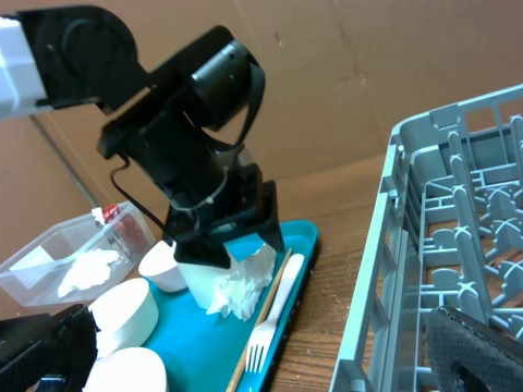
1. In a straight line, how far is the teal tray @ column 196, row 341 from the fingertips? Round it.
0.34 metres
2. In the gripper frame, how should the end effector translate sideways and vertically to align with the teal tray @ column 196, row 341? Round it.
0.07 metres to the left, then 0.25 metres down
